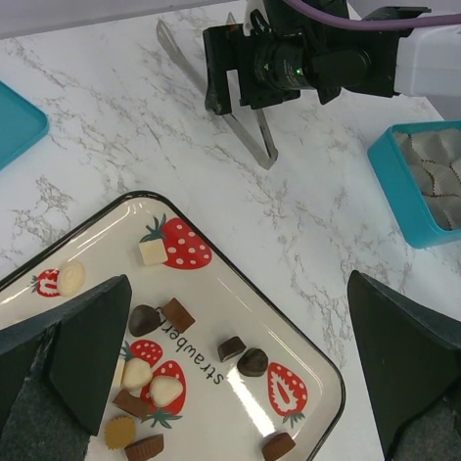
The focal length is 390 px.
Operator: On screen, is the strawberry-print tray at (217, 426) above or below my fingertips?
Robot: Below.
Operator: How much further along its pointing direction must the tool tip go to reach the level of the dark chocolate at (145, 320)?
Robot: 10.4 cm.
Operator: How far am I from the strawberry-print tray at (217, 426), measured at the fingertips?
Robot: 30.6 cm.
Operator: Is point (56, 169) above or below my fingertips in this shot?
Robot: Above.
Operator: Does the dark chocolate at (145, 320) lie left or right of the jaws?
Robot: Left.
